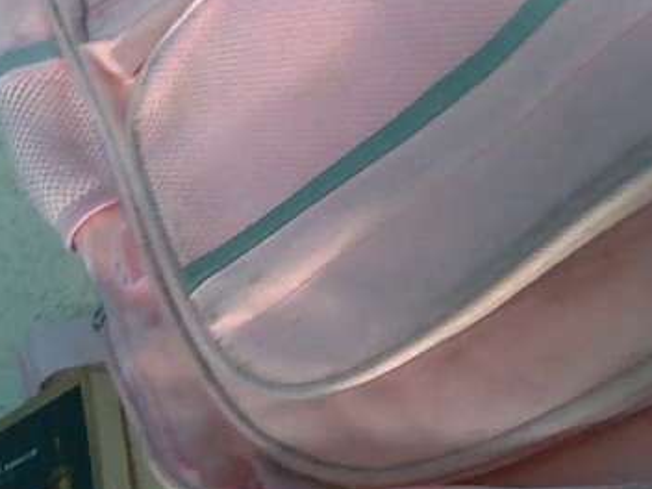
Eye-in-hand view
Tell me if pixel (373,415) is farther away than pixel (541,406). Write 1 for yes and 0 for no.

1

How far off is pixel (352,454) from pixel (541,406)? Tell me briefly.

About 2.2 in.

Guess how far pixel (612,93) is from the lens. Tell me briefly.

It's 5.9 in away.

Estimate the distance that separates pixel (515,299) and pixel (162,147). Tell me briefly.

That's roughly 5.0 in.

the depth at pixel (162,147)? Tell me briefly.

Around 9.5 in.

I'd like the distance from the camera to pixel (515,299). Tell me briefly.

Roughly 6.8 in.

